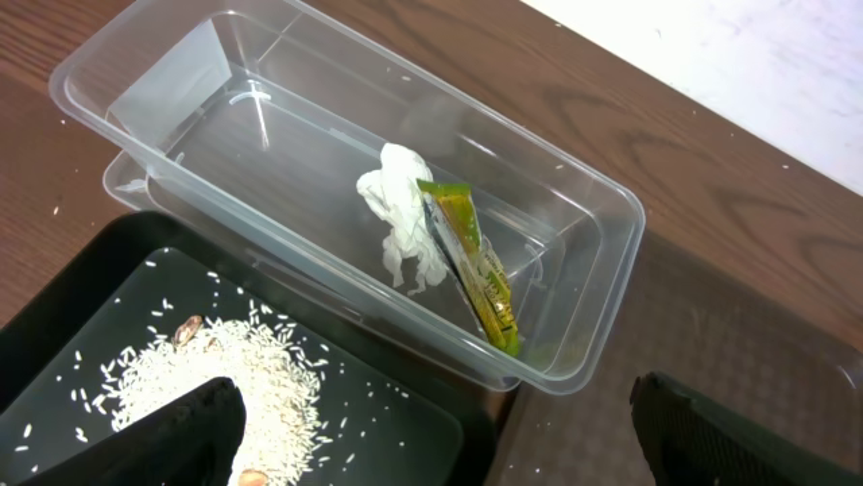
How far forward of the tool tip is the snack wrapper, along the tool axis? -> Approx. 19.0 centimeters
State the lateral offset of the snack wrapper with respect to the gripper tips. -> 2.5 centimeters right
